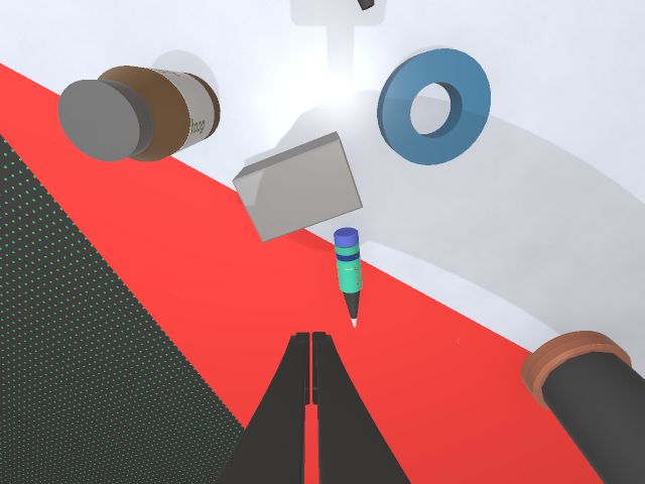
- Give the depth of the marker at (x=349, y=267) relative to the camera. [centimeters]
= 24.6
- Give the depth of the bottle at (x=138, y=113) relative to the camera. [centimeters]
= 12.6
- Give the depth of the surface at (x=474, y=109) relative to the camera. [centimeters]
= 19.9
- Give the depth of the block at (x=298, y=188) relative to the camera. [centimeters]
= 19.7
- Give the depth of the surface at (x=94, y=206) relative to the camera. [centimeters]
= 24.3
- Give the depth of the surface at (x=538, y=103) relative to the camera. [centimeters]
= 21.6
